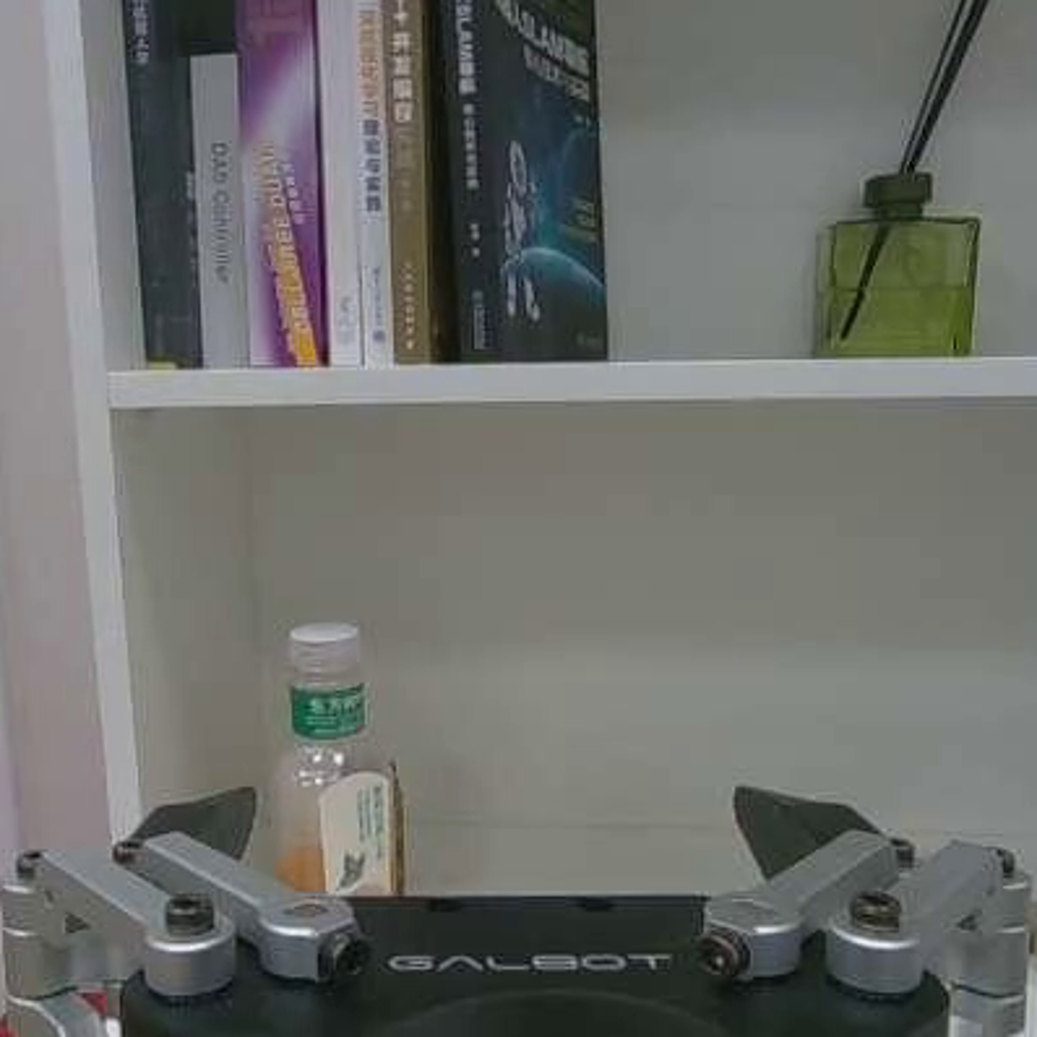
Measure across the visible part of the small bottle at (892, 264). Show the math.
True span: about 9.4 cm
Edges: (822, 264), (975, 264)
Span in pixels = 975 - 822 = 153 px
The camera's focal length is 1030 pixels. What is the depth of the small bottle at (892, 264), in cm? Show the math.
Depth = focal length * true span / span in pixels = 1030 * 9.4 / 153 = 63.3 cm
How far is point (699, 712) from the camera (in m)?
0.758
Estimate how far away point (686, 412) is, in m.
0.516
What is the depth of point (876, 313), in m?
0.658
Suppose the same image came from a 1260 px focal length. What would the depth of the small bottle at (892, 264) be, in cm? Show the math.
Depth = focal length * true span / span in pixels = 1260 * 9.4 / 153 = 77.4 cm
